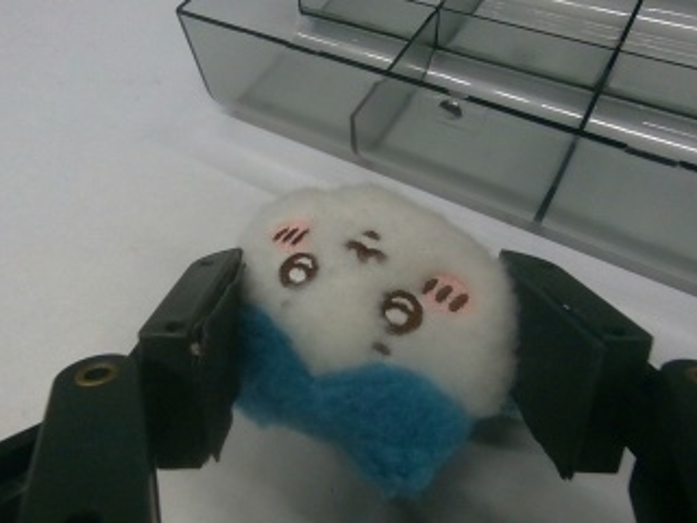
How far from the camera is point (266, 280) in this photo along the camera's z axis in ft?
0.262

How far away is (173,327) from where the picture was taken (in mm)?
67

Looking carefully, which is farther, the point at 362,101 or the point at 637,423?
the point at 362,101

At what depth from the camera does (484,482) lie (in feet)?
0.368

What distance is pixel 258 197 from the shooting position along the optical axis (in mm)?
159

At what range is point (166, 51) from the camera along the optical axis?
205 mm

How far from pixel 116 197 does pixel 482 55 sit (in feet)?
0.472

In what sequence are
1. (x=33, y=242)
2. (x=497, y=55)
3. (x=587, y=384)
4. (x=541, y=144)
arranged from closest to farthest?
(x=587, y=384)
(x=541, y=144)
(x=33, y=242)
(x=497, y=55)

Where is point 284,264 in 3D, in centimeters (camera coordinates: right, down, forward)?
(-1.1, 0.1, 8.0)

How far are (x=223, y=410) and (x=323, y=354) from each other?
1.9 cm

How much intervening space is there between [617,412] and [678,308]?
82 mm

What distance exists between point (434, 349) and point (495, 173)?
0.238 ft

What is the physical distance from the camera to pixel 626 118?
16.0cm

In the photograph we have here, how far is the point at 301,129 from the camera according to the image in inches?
6.35

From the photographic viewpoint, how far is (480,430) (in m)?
0.118

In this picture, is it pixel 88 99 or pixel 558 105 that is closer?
pixel 558 105

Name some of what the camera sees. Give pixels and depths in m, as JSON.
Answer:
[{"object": "small white plush toy", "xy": [371, 280], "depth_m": 0.075}, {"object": "tray", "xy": [558, 164], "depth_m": 0.116}]

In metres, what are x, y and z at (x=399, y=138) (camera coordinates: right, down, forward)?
(0.014, -0.035, 0.137)
